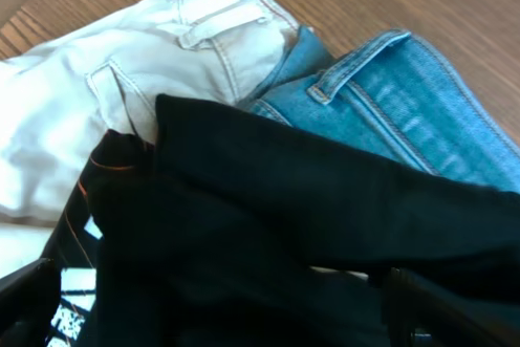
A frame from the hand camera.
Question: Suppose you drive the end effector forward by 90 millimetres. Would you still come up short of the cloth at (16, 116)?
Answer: yes

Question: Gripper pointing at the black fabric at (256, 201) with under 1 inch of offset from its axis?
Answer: yes

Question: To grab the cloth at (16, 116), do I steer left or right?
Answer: left

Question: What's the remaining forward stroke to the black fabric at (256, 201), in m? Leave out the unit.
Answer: 0.044

